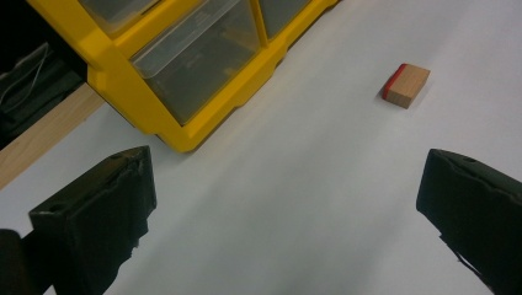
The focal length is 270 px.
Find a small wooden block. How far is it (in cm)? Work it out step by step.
Position in the image: (406, 82)
Edge pixels: (392, 102), (416, 67)
Size in the image = sqrt((416 - 392)**2 + (102 - 67)**2) = 42 px
Physical size ~ 3.8 cm
Distance from the camera = focal length * physical size / size in the image = 270 * 3.8 / 42 = 24.4 cm
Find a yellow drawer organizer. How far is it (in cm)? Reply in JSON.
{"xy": [181, 57], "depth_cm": 19.8}
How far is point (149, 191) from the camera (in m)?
0.083
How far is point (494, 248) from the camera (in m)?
0.063
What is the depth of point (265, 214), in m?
0.212
